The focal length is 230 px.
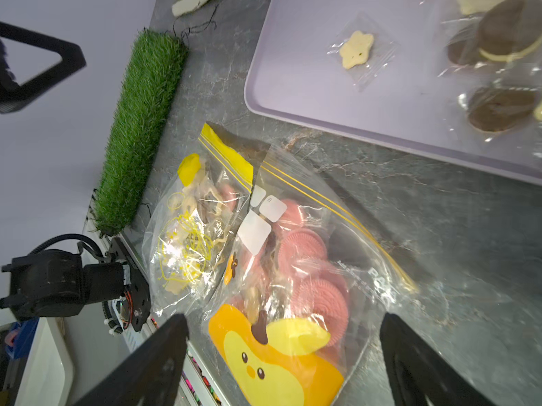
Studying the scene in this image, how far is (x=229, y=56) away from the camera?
0.332 m

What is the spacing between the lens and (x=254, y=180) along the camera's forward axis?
273mm

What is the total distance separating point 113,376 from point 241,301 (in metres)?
0.153

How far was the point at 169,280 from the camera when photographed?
30.9cm

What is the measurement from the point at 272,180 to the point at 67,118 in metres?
0.563

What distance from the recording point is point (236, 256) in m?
0.233

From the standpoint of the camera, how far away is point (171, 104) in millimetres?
425

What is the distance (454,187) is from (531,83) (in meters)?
0.067

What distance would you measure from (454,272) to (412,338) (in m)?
0.108

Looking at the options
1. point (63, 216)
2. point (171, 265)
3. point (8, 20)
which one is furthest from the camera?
point (63, 216)

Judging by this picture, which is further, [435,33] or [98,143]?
[98,143]

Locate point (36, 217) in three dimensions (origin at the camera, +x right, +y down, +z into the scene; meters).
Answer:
(-0.548, 0.031, 0.568)

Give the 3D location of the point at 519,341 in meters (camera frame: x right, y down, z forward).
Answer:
(0.147, 0.077, 0.131)

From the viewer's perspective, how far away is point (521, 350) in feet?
0.429

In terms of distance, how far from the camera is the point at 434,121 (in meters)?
0.165

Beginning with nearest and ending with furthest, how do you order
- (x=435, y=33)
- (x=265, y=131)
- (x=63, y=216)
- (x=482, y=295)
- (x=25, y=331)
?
(x=482, y=295) < (x=435, y=33) < (x=265, y=131) < (x=63, y=216) < (x=25, y=331)

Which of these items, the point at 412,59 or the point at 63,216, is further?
the point at 63,216

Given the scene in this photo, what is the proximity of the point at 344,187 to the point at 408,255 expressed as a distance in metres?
0.072

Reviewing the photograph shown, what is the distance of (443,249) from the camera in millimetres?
158

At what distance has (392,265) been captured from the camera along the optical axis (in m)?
0.172

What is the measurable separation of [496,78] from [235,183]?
8.86 inches

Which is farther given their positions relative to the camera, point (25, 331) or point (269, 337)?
point (25, 331)

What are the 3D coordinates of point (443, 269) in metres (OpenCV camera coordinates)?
(0.120, 0.043, 0.157)
